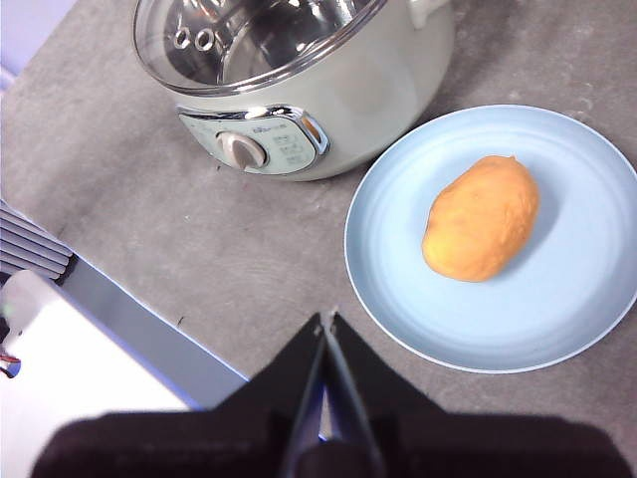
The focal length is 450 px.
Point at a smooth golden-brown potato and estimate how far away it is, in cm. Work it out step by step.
Pixel: (481, 221)
Endpoints: (433, 269), (528, 173)
Apparent span = √((528 - 433)² + (269 - 173)²) = 135 px
Actual span ≈ 8.7 cm
Distance from the camera = focal length × actual span / apparent span = 450 × 8.7 / 135 = 29.0 cm
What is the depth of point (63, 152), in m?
0.579
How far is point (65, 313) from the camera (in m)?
0.460
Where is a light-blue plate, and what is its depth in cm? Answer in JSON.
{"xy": [567, 289], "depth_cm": 29.6}
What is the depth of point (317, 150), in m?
0.335
